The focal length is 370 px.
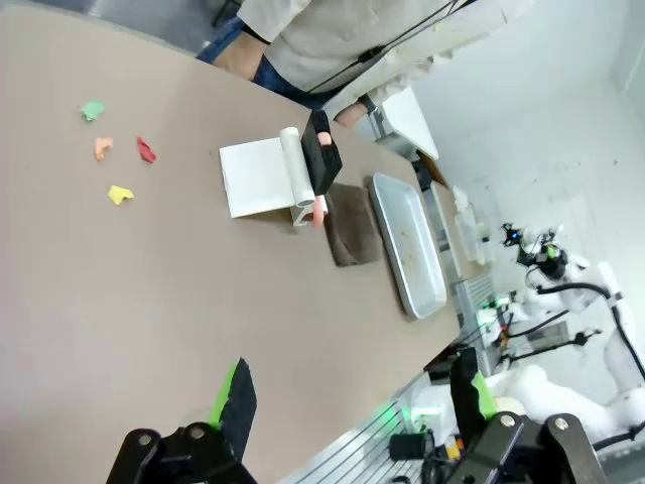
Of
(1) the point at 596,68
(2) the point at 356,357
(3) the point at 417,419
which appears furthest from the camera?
(1) the point at 596,68

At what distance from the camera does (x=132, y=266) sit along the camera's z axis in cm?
32.9

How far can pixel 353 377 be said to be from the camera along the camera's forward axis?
57.0 cm

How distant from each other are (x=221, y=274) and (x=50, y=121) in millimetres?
262

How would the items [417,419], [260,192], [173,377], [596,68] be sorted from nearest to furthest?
[173,377], [260,192], [417,419], [596,68]

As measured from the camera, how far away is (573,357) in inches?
119.18

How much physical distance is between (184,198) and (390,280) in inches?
20.12

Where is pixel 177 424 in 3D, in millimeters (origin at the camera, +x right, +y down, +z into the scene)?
(-141, 172, 309)

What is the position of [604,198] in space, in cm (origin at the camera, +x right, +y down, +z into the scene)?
(286.8, -50.2, 294.0)

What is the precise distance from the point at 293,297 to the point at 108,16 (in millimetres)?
1792

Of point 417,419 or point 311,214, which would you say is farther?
point 417,419

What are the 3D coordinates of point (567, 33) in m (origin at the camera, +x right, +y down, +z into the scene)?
(2.146, -1.872, 2.298)

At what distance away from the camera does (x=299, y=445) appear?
427 mm

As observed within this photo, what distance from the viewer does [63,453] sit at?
20.9cm

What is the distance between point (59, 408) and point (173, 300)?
0.165 metres

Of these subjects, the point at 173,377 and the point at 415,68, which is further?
the point at 415,68

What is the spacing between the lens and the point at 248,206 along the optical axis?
18.32 inches

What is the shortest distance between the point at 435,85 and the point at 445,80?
0.389 feet

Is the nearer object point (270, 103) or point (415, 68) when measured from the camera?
point (270, 103)

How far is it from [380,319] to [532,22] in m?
3.067

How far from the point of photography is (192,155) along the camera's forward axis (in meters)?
0.438

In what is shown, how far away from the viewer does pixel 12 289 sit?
0.727 ft

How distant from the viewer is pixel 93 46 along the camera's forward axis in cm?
34.0
